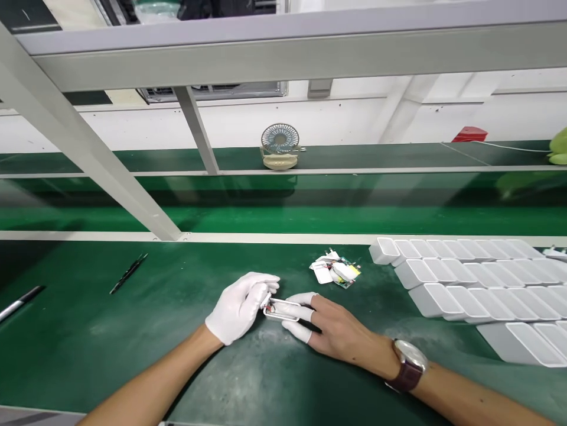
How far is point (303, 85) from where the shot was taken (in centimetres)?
171.6

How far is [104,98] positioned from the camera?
1.761 meters

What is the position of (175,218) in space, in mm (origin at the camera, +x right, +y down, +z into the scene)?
(-345, 21, 559)

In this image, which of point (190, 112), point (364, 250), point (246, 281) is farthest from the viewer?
point (190, 112)

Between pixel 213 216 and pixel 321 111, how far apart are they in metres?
2.033

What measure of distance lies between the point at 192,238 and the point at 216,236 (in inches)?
2.56

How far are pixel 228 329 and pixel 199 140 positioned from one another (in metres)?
0.724

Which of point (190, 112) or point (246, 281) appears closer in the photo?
point (246, 281)

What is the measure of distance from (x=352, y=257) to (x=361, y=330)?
196 mm

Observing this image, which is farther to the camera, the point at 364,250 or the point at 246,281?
the point at 364,250

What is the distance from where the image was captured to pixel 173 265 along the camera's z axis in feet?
1.351

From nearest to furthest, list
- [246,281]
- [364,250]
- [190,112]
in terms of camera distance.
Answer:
1. [246,281]
2. [364,250]
3. [190,112]

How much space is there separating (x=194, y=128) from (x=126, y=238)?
0.506 meters

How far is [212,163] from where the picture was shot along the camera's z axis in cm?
72.9

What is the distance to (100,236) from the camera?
19.20 inches

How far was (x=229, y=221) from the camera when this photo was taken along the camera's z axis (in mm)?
544

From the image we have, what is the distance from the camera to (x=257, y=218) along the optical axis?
56.3 cm

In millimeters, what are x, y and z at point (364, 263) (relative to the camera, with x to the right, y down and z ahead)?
(182, 153, 437)

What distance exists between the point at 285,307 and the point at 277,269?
12.3 centimetres

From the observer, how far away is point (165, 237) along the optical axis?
0.444 metres

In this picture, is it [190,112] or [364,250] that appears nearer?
[364,250]

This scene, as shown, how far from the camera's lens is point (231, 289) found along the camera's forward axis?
28.4 cm

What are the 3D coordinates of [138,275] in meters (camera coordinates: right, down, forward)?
(-0.332, 0.190, 0.390)
